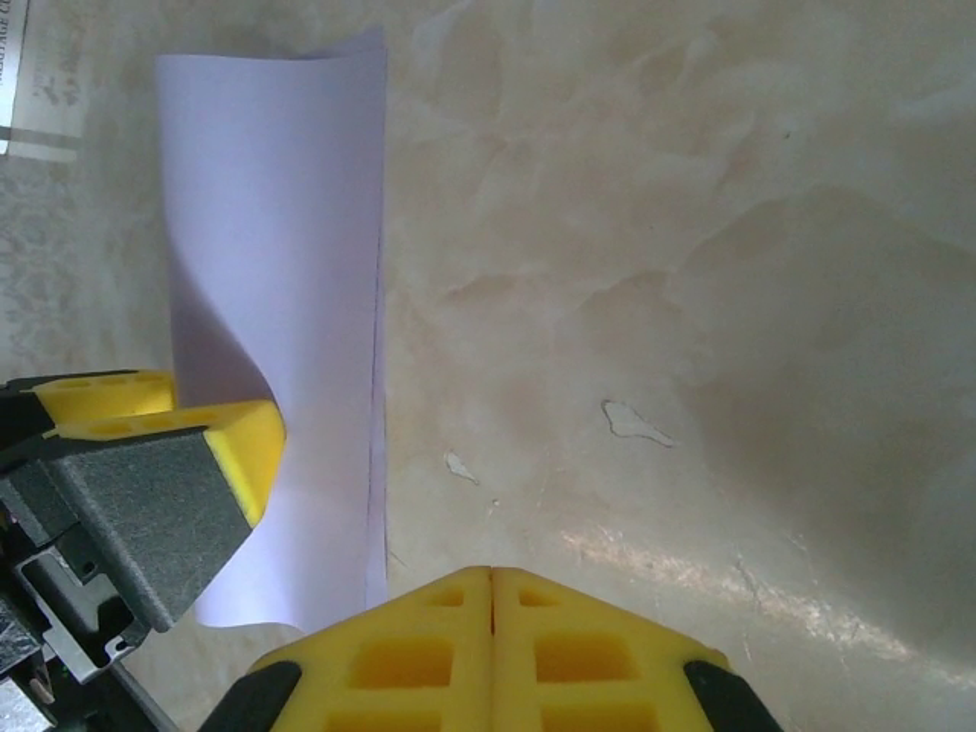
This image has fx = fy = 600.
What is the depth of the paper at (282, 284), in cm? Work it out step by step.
Physical size ≈ 19.8 cm
Edge pixels: (271, 60), (301, 628)
Apparent size = √((301 − 271)² + (628 − 60)²) = 569 px
Distance from the camera = focal length × physical size ÷ apparent size = 600 × 19.8 ÷ 569 = 20.9 cm
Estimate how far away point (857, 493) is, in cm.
9.8
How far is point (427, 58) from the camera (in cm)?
14.7
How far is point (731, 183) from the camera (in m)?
0.10
